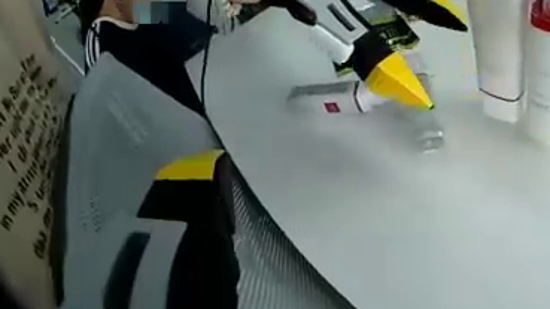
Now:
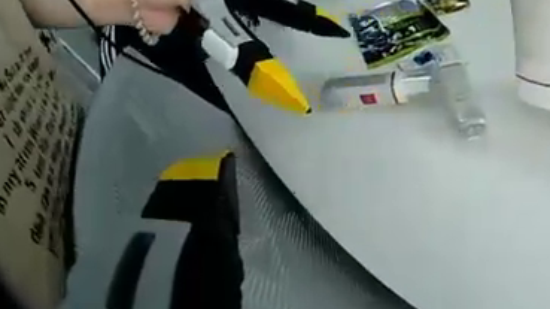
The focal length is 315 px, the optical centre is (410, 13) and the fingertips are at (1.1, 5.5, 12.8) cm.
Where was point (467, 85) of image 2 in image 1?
[431, 97]
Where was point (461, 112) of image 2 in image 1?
[421, 124]
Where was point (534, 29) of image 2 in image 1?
[493, 43]
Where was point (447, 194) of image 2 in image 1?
[404, 207]
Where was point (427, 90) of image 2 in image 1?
[390, 100]
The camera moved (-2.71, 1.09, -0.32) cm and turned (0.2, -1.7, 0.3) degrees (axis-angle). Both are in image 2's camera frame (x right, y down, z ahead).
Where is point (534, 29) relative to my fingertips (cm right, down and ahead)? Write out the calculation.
Match in image 1: (493, 43)
Lens distortion: too large to triangulate
Depth ≈ 23.1 cm
Right of the camera ≈ 9.6 cm
Down from the camera ≈ 1.2 cm
Offset = (right, down, depth) - fingertips = (9.6, 1.2, 23.1) - (1.1, 5.5, 12.8) = (8.5, -4.3, 10.3) cm
If I closed now, would that point be between the fingertips? no
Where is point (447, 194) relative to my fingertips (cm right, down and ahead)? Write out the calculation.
Match in image 1: (404, 207)
Lens distortion: too large to triangulate
Depth ≈ 21.6 cm
Right of the camera ≈ 2.9 cm
Down from the camera ≈ 14.2 cm
Offset = (right, down, depth) - fingertips = (2.9, 14.2, 21.6) - (1.1, 5.5, 12.8) = (1.8, 8.7, 8.8) cm
If I closed now, would that point be between the fingertips? no
